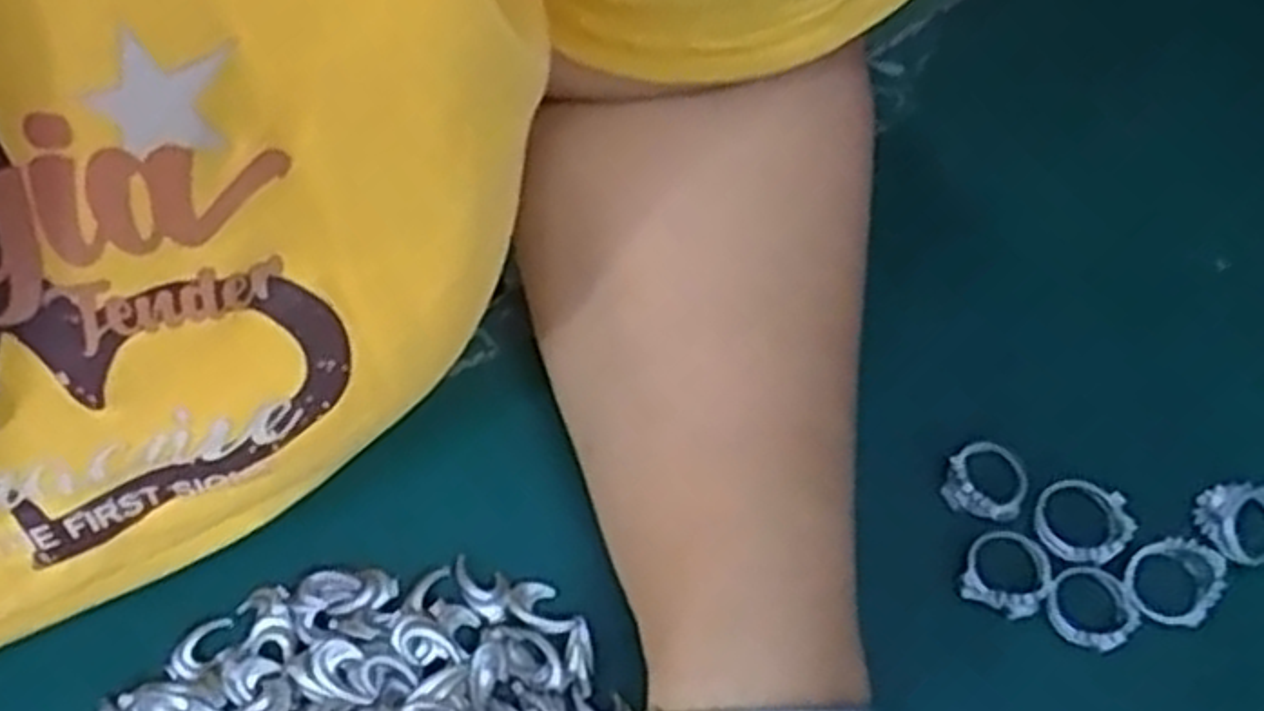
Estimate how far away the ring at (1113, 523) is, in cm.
31.1
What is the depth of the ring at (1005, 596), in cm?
31.0
